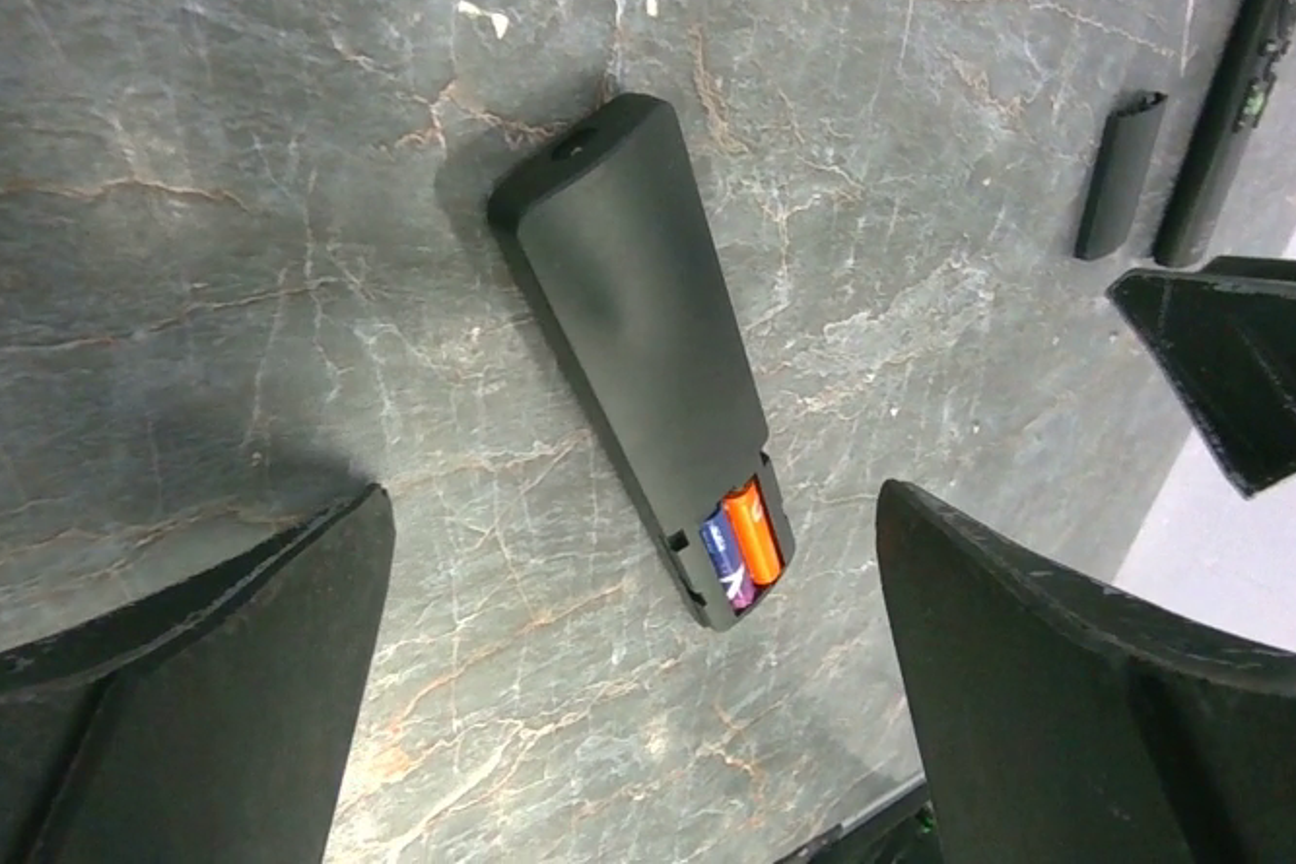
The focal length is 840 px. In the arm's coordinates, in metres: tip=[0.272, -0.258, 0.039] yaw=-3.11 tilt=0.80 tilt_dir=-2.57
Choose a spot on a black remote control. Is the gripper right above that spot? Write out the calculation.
Black remote control: at (1197, 208)
Spot straight below the gripper: (531, 437)
Error right in the picture ≈ 0.342 m
Error up in the picture ≈ -0.015 m, ignoring height (the point only appears above the landing spot because of the viewpoint)
Picture right, in the arm's axes = (cos(yaw), sin(yaw)) = (cos(-3.11), sin(-3.11)) = (-1.000, -0.032)
Picture up, in the arm's axes = (-sin(yaw), cos(yaw)) = (0.032, -1.000)
Move = error right × picture right + error up × picture up = 0.342 × (-1.000, -0.032) + (-0.015) × (0.032, -1.000) = (-0.342, 0.004) m
Target = tip + move = (0.272, -0.258) + (-0.342, 0.004) = (-0.070, -0.254) m
Distance to move = √((-0.342)² + 0.004²) = 0.342 m
Lined up (within 0.02 m)? 0.342 ≥ 0.02, so no
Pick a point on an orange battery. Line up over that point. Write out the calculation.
Orange battery: at (747, 513)
Spot straight below the gripper: (531, 437)
Error right in the picture ≈ 0.057 m
Error up in the picture ≈ -0.041 m
Picture right, in the arm's axes = (cos(yaw), sin(yaw)) = (cos(-3.11), sin(-3.11)) = (-1.000, -0.032)
Picture up, in the arm's axes = (-sin(yaw), cos(yaw)) = (0.032, -1.000)
Move = error right × picture right + error up × picture up = 0.057 × (-1.000, -0.032) + (-0.041) × (0.032, -1.000) = (-0.058, 0.039) m
Target = tip + move = (0.272, -0.258) + (-0.058, 0.039) = (0.214, -0.219) m
Distance to move = √((-0.058)² + 0.039²) = 0.070 m
Already lined up (within 0.02 m)? 0.070 ≥ 0.02, so no
